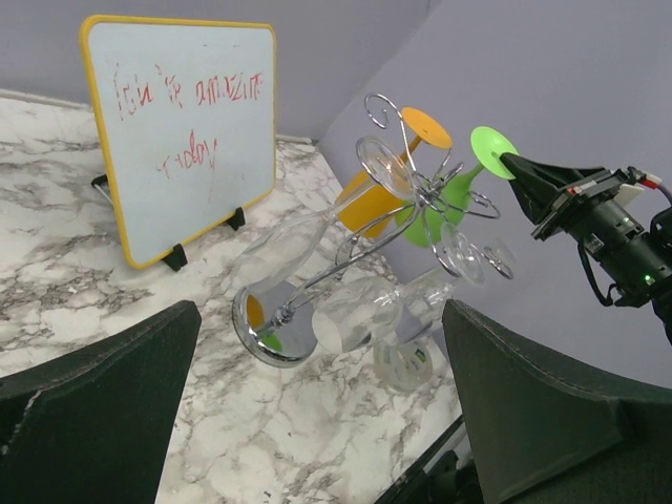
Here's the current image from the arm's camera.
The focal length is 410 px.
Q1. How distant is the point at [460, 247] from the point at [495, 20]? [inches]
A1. 24.9 inches

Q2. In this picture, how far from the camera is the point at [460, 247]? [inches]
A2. 15.0 inches

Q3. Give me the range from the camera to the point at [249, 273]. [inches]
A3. 19.4 inches

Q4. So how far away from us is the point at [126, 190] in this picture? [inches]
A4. 18.3 inches

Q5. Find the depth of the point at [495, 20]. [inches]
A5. 30.9 inches

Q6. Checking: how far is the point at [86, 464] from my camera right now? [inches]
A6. 3.3 inches

